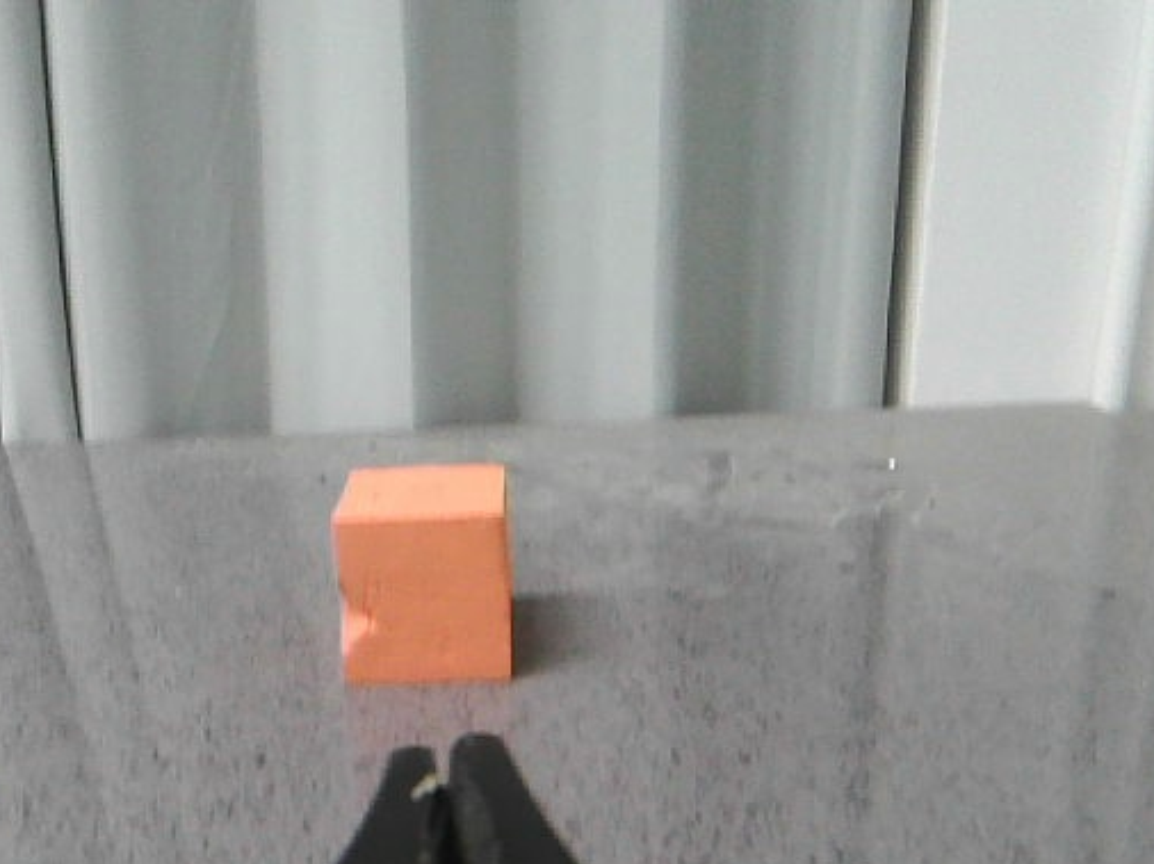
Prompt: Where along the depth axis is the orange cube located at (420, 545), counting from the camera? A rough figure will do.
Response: approx. 38 cm

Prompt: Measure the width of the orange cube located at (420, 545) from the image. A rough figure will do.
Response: approx. 6 cm

